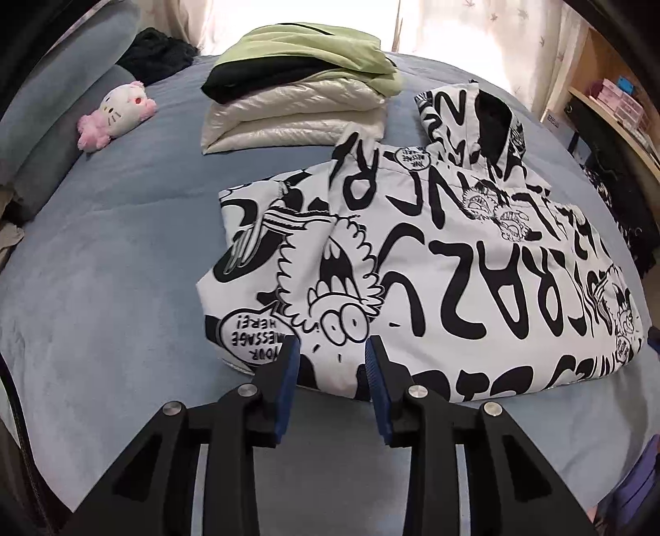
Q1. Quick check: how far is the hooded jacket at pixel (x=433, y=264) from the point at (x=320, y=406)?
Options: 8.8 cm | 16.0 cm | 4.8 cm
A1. 16.0 cm

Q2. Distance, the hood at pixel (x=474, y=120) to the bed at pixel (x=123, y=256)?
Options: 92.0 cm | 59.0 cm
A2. 59.0 cm

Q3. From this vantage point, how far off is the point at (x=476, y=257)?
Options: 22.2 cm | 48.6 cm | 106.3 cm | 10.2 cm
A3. 22.2 cm

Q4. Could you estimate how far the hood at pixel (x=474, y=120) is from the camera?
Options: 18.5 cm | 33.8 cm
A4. 33.8 cm

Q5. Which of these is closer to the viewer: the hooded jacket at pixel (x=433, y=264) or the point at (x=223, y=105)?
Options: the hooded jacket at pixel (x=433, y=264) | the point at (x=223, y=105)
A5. the hooded jacket at pixel (x=433, y=264)

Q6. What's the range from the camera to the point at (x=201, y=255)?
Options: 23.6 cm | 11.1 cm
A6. 23.6 cm

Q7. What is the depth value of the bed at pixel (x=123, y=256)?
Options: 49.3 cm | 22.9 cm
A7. 22.9 cm

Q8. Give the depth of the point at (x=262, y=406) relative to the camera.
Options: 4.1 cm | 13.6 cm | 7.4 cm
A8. 7.4 cm

